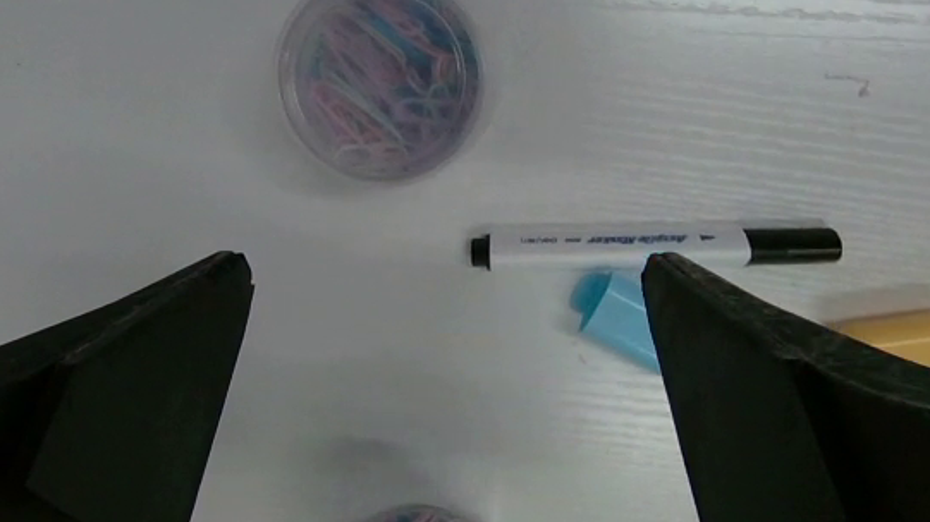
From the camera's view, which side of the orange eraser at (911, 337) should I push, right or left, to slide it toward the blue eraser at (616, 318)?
right

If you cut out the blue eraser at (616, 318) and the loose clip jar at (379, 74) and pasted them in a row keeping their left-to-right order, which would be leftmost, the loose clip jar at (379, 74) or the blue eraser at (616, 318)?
the loose clip jar

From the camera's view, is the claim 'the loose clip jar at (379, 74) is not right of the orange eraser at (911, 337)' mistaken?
no

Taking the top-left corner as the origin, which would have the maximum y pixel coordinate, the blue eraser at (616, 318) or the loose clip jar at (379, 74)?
the blue eraser

